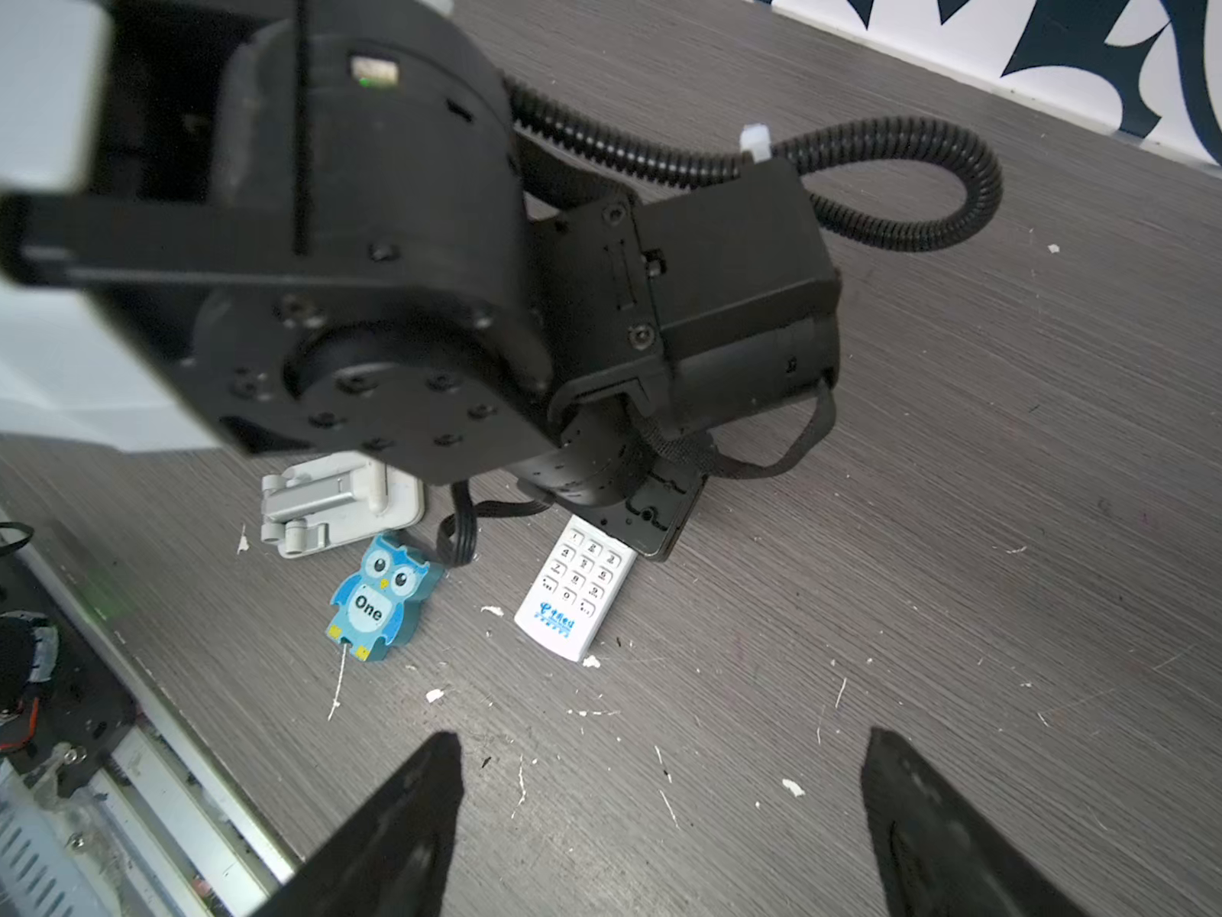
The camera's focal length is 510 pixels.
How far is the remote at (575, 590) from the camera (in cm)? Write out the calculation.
Physical size ~ 4.9 cm
Opposite edges: (541, 571), (608, 608)
Size in pixels = sqrt((608 - 541)**2 + (608 - 571)**2) = 77 px
Distance from the camera = focal length * physical size / size in pixels = 510 * 4.9 / 77 = 32.5 cm
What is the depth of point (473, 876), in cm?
30.3
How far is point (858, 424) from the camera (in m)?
0.350
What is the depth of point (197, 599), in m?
0.377
